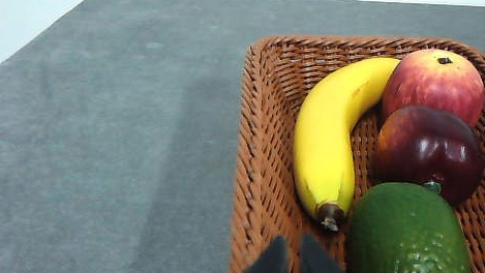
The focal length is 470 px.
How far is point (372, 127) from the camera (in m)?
0.375
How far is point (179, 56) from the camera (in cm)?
50.4
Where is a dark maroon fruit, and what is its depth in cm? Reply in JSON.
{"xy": [430, 150], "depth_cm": 27.0}
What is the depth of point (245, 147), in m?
0.257
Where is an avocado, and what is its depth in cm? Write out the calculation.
Location: (408, 251)
Edges: (346, 253), (468, 253)
Apparent size = 468 - 346 = 122 px
Actual size ≈ 5.4 cm
Distance from the camera = focal length * actual size / apparent size = 470 * 5.4 / 122 = 20.8 cm
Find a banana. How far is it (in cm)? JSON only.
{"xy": [334, 135], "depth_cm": 29.3}
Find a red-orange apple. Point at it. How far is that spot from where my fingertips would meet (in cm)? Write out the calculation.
Where the fingertips would meet: pixel (297, 248), depth ≈ 12.3 cm
Red-orange apple: pixel (434, 85), depth ≈ 31.6 cm
Forward = object depth - fingertip depth = 31.6 - 12.3 = 19.3 cm
Right of the fingertips ≈ 9.3 cm
Down from the fingertips ≈ -6.4 cm
Total distance = sqrt(forward^2 + right^2 + down^2) = sqrt(19.3^2 + 9.3^2 + (-6.4)^2) = 22.4 cm
